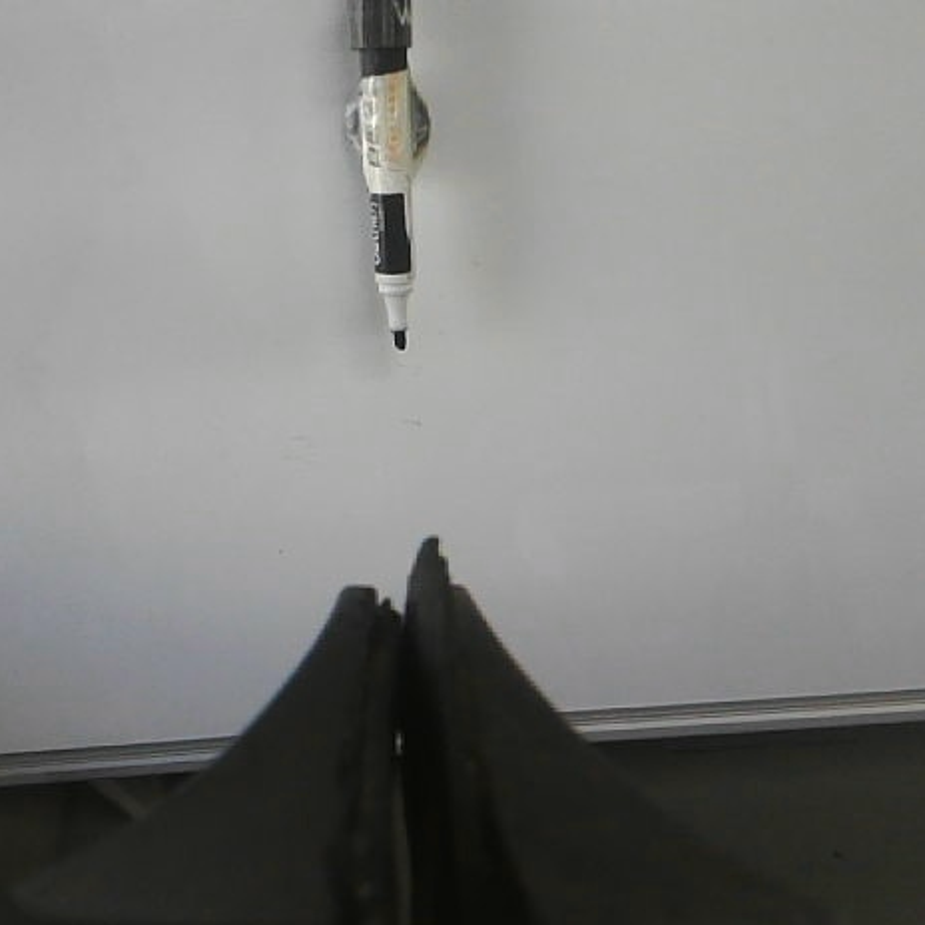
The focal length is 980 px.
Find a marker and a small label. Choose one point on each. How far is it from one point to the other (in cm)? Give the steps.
Marker: at (387, 110), depth ≈ 32.4 cm
Small label: at (391, 240), depth ≈ 34.0 cm
Gap in the image plane ≈ 4.0 cm
Depth gap = 34.0 − 32.4 = 1.6 cm
Distance = √(gap in the image plane² + depth gap²) = √(4.0² + 1.6²) = 4.3 cm
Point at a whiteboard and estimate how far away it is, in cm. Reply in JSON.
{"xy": [710, 413], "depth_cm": 40.0}
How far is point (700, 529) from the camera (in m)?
0.423
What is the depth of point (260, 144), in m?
0.354
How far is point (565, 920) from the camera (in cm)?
5.8
